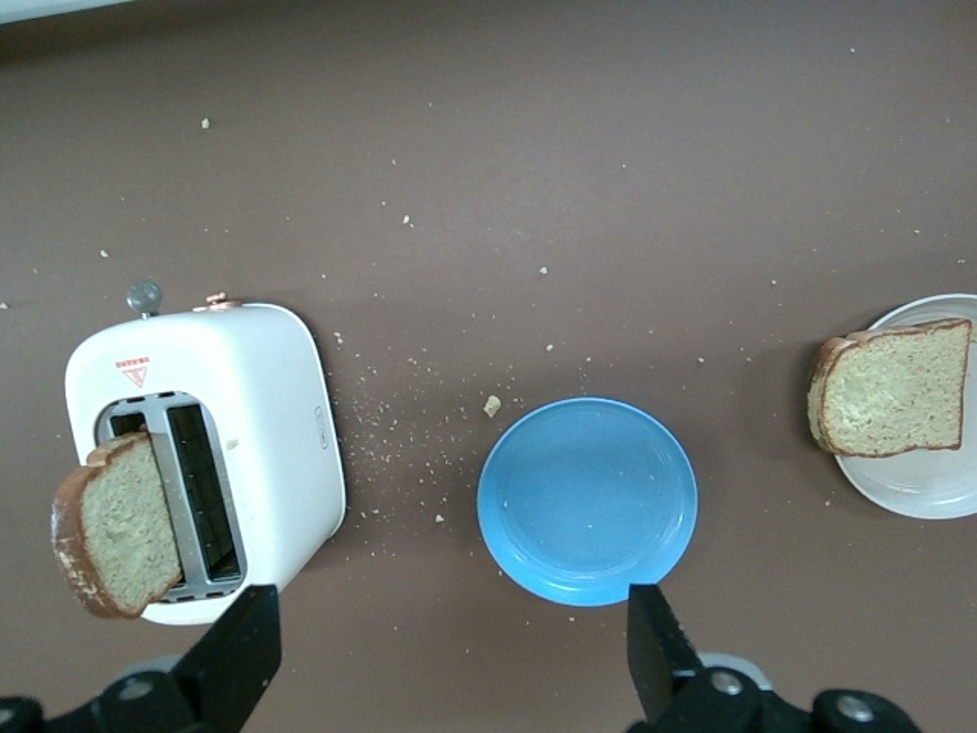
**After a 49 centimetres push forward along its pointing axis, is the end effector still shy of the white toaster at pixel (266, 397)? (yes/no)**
no

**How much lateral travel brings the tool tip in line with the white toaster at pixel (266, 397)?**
15.4 centimetres left

